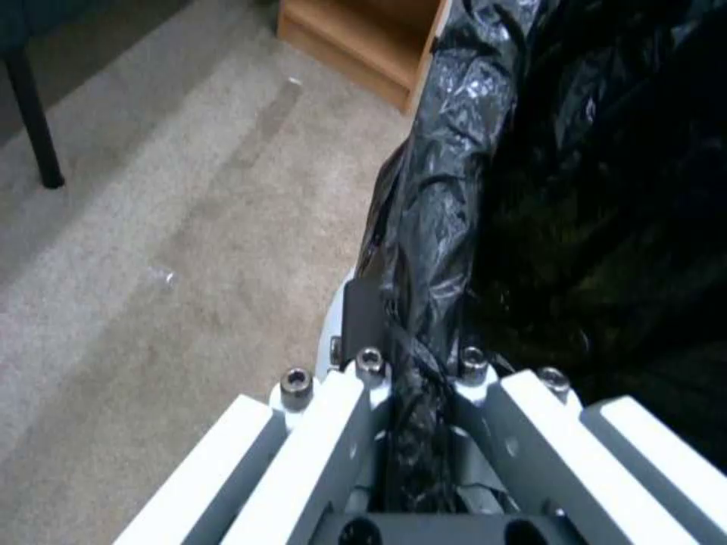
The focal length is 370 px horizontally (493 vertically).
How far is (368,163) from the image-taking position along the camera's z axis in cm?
86.3

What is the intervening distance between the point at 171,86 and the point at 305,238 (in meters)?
0.396

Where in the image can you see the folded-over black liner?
[447,228]

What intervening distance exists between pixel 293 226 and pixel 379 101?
45.9cm

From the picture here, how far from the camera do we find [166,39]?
0.859 metres

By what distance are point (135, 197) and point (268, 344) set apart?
0.979 ft

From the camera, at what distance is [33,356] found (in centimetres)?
46.2

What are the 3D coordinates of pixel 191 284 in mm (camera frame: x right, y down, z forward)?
(-264, 16, 576)

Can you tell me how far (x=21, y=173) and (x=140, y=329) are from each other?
0.287 meters

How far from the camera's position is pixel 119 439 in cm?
44.7

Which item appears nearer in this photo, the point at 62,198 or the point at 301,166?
the point at 62,198

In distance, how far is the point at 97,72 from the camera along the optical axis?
73.9 centimetres

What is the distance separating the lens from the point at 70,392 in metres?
0.455

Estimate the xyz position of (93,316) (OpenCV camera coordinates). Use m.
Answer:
(-0.367, 0.047, 0.508)

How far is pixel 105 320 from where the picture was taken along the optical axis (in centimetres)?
50.9

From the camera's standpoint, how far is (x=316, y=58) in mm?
1022

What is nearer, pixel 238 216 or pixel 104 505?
pixel 104 505

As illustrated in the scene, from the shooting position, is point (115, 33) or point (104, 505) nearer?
point (104, 505)
